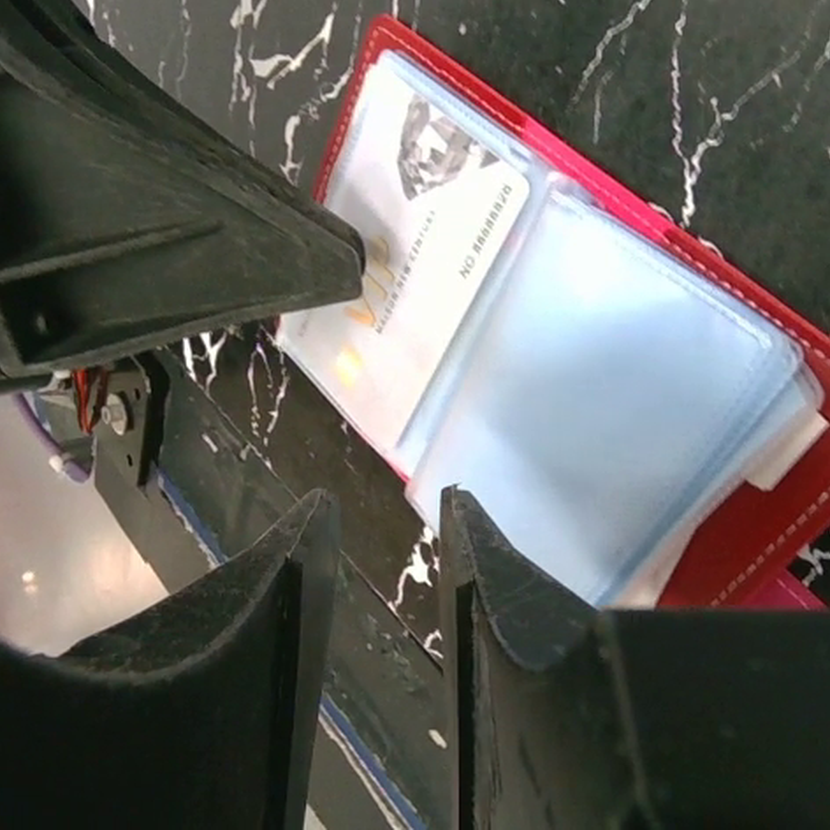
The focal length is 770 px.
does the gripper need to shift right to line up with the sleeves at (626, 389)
yes
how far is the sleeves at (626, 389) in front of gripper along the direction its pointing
0.9 inches
